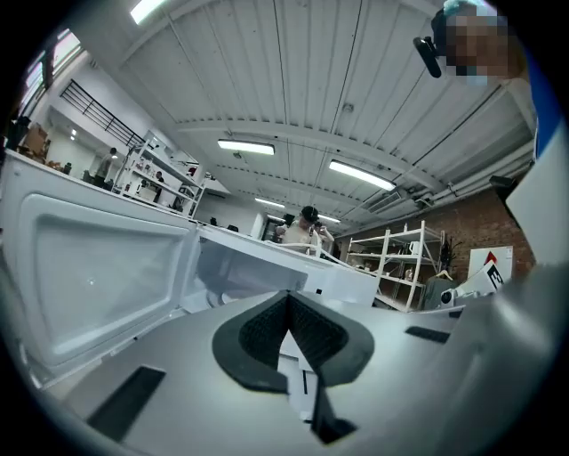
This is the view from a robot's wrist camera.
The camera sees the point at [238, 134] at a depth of 7.1 feet.
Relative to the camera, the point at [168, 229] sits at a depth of 0.6 feet.
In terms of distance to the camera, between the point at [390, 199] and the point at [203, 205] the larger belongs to the point at [203, 205].
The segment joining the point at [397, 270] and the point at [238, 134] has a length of 14.1 feet.
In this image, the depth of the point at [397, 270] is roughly 7.7 feet.
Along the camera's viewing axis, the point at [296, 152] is 7.9 feet out.
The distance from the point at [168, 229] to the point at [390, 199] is 11.0 feet.
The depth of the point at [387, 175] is 6.9 feet.
